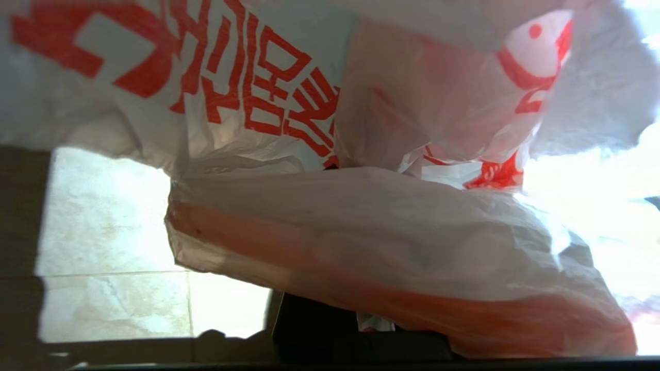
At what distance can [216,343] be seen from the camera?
19.27 inches

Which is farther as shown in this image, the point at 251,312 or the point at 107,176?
the point at 251,312

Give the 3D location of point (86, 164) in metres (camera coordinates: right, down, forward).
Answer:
(-0.244, -0.025, 0.337)

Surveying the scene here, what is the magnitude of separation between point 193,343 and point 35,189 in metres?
0.282

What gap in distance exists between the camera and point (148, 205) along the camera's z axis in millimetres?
371

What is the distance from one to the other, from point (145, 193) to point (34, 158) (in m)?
0.100

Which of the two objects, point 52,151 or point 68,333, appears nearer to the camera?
point 52,151

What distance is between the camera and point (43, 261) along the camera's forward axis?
1.230 ft

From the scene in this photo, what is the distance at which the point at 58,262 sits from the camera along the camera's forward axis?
1.243 ft

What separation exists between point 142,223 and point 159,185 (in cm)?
5.3

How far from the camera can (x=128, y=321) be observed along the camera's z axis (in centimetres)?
44.0

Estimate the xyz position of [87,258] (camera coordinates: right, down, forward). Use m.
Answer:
(-0.278, 0.080, 0.385)

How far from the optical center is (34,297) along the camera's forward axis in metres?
0.394

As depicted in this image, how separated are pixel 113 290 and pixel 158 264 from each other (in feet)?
0.218

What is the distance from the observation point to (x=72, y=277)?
39.2cm

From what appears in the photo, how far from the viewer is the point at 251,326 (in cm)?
49.0
